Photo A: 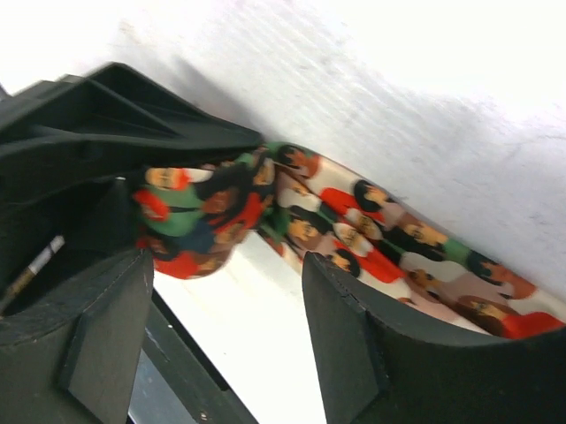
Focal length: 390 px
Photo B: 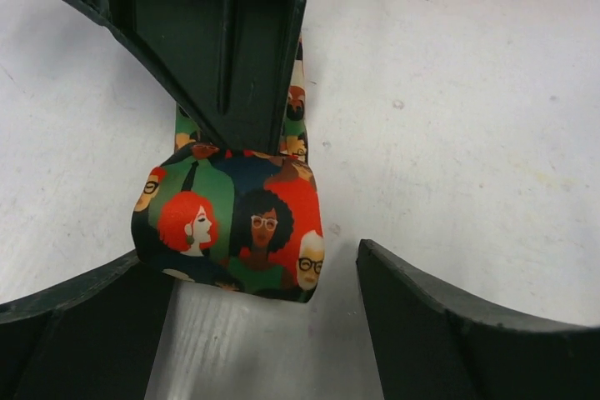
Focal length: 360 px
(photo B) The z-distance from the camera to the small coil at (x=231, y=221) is 0.10 m.
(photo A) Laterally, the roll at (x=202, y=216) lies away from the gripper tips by 0.01 m to the left.
